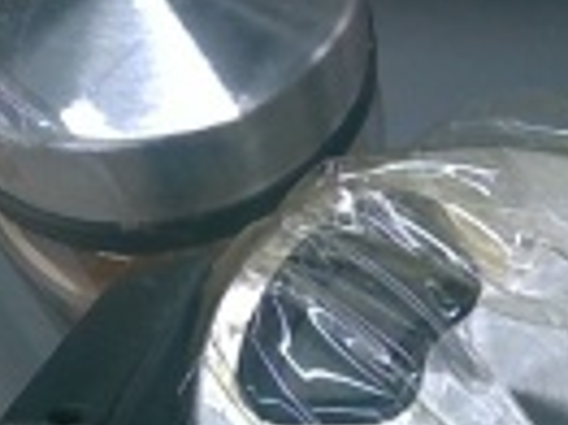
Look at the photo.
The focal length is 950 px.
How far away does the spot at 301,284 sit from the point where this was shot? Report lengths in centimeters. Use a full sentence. The camera sees the spot at 301,284 at a depth of 8.8 centimeters.
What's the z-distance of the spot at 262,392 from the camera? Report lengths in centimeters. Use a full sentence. Looking through the camera, the spot at 262,392 is about 8.5 centimeters away.
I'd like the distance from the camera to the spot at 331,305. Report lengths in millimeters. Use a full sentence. In camera coordinates, the spot at 331,305 has a depth of 87 millimeters.
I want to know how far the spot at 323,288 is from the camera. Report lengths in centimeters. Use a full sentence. From the viewpoint of this photo, the spot at 323,288 is 8.8 centimeters away.
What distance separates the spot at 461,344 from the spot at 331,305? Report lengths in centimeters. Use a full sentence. The straight-line distance between the spot at 461,344 and the spot at 331,305 is 1.2 centimeters.
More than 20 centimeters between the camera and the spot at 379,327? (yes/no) no
